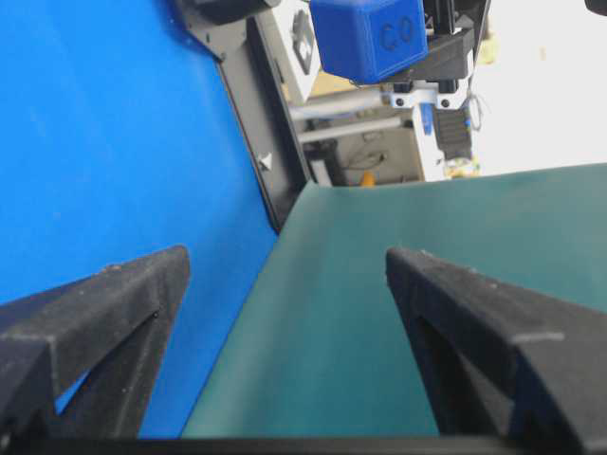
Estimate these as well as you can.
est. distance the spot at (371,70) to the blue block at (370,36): 0.016 m
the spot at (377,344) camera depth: 0.663 m
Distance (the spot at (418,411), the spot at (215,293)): 0.263 m
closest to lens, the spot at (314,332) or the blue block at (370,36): The blue block at (370,36)
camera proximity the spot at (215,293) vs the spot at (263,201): The spot at (215,293)
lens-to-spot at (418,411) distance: 0.579 m
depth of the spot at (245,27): 0.782 m
